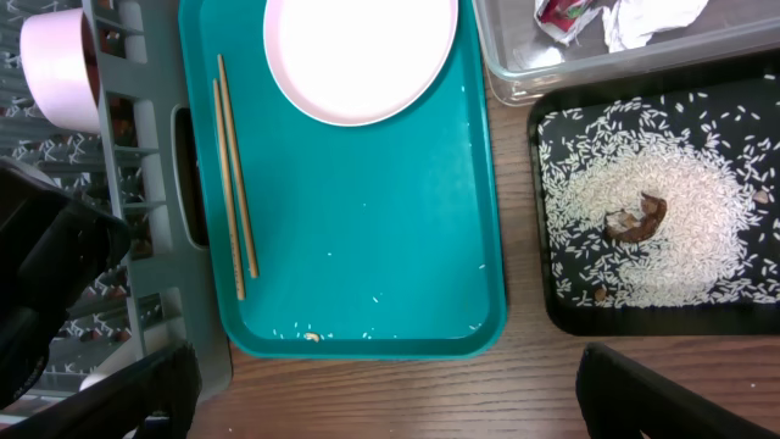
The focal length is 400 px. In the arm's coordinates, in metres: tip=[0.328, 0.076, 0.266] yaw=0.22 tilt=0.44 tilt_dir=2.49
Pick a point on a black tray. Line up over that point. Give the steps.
Black tray: at (740, 317)
Where the gripper would land: (475, 230)
Offset right in the image ≈ 0.196 m
Offset up in the image ≈ -0.056 m
Image right, in the arm's axes = (cos(yaw), sin(yaw)) = (cos(0.22), sin(0.22)) = (0.976, 0.218)
Image up, in the arm's axes = (-sin(yaw), cos(yaw)) = (-0.218, 0.976)
Move = offset right × image right + offset up × image up = 0.196 × (0.976, 0.218) + (-0.056) × (-0.218, 0.976) = (0.204, -0.012) m
Target = tip + move = (0.328, 0.076) + (0.204, -0.012) = (0.532, 0.064) m
Length of the move = √(0.204² + (-0.012)²) = 0.204 m
Lined up already (within 0.02 m)? 0.204 ≥ 0.02, so no
